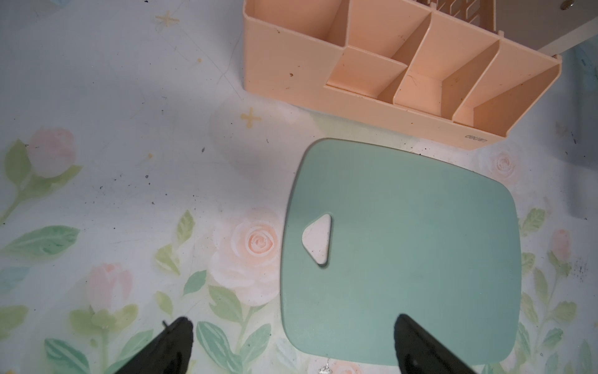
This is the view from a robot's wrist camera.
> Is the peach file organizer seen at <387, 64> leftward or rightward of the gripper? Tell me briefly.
Should be right.
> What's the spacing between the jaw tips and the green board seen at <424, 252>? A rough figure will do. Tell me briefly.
The gap is 25 centimetres.
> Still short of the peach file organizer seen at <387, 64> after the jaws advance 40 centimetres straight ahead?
No
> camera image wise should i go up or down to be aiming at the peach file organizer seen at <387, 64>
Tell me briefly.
Go up.
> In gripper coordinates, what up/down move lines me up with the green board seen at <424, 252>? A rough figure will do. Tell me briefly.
Move the gripper 10 centimetres down.
